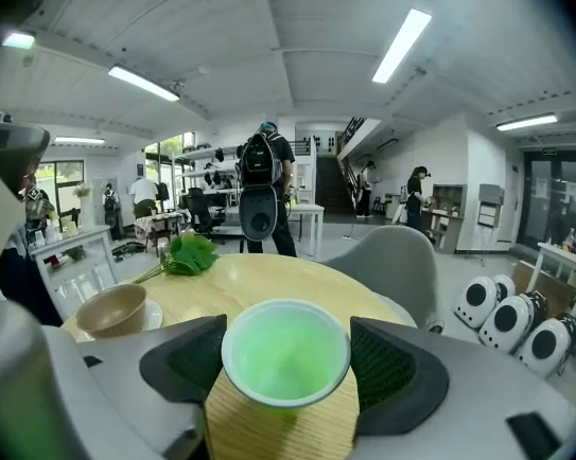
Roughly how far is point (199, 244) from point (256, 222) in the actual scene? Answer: 0.97 metres
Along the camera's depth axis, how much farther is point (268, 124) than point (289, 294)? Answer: 1.24 metres
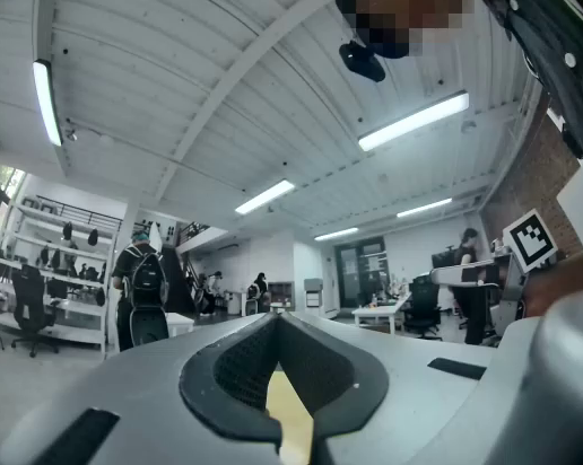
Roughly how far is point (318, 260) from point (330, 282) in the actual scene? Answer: 1.02 metres
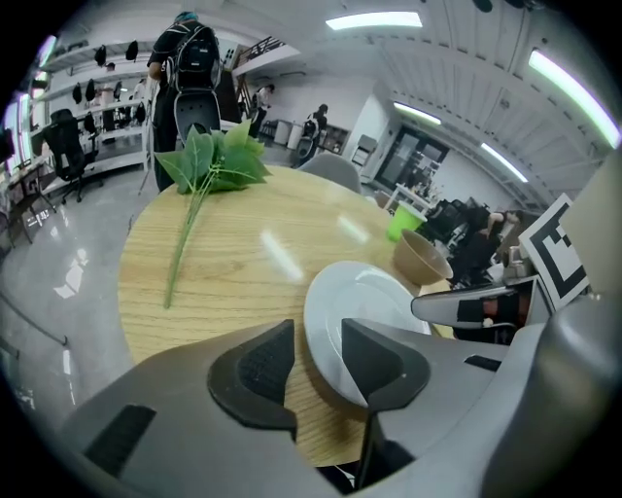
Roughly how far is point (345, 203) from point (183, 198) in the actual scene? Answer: 0.34 metres
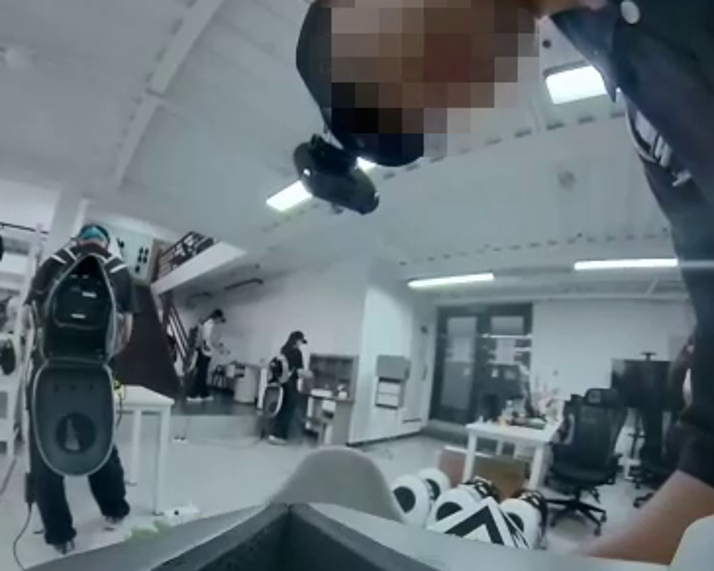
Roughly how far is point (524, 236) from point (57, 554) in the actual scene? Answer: 4.98 metres
